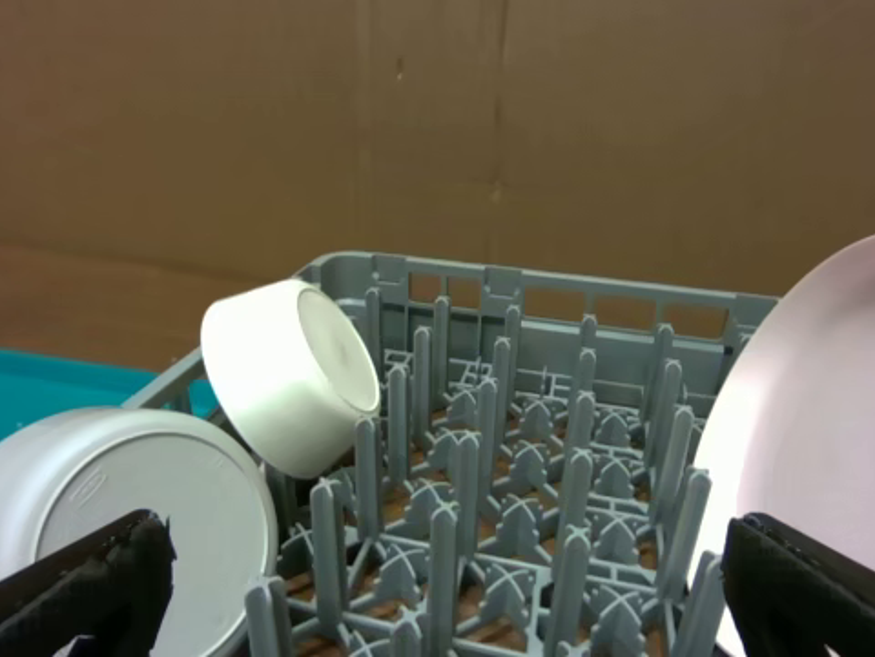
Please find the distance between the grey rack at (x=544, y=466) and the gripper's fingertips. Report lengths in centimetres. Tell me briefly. About 29.5 cm from the grey rack.
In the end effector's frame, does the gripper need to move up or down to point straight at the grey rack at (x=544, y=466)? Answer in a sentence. Go down.
